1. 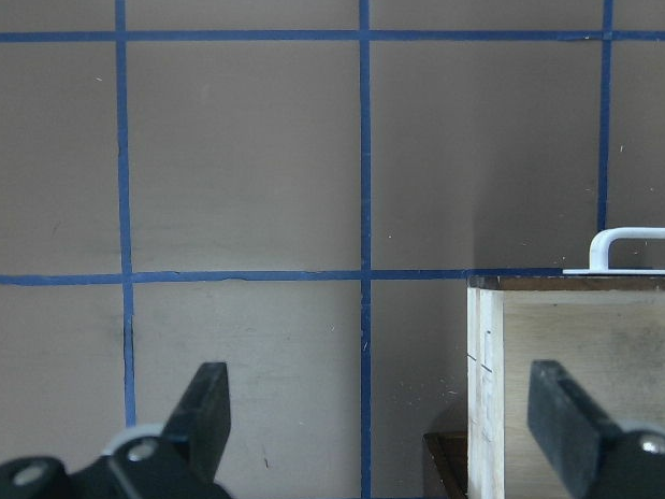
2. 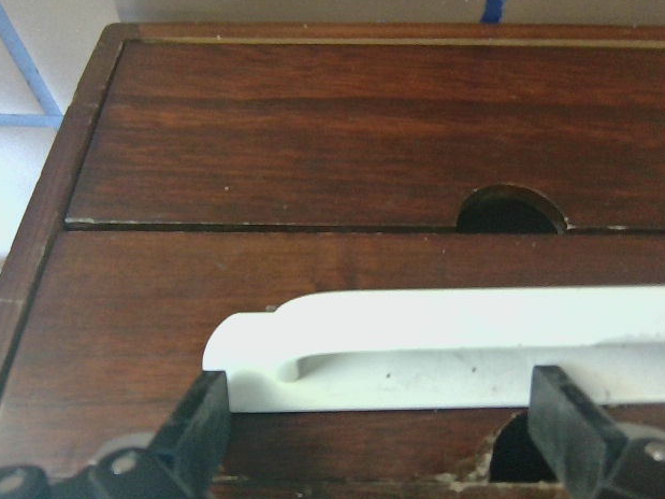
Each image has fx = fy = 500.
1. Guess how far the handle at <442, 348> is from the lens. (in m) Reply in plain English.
Roughly 0.129 meters from the viewpoint.
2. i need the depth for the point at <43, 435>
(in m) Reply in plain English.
I'd say 0.142 meters.
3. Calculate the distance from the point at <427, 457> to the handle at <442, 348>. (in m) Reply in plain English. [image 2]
0.031 meters or so.
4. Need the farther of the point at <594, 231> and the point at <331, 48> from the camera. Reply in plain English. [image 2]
Probably the point at <331, 48>.
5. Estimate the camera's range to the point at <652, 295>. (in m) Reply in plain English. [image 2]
Maybe 0.134 meters.
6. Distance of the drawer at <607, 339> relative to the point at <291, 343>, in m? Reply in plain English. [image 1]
My estimate is 0.284 meters.
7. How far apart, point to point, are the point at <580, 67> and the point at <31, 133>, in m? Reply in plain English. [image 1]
It's about 0.546 meters.
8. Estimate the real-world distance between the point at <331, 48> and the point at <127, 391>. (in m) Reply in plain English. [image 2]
My estimate is 0.165 meters.
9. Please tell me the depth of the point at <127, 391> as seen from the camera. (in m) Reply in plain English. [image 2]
Somewhere near 0.147 meters.
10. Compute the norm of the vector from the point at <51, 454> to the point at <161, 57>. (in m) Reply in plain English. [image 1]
Just about 0.413 meters.
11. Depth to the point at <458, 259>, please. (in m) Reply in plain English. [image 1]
Roughly 0.504 meters.
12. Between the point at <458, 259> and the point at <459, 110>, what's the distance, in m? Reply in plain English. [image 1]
~0.149 meters
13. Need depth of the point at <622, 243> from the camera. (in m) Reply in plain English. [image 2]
Around 0.171 meters.
